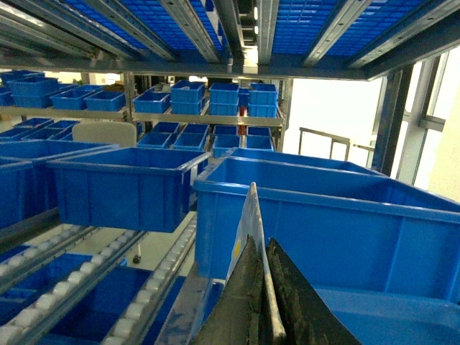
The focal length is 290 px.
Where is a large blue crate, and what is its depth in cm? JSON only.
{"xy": [155, 205], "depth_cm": 72.9}
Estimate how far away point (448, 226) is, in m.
0.450
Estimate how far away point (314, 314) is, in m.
0.066
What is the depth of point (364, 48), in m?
0.786
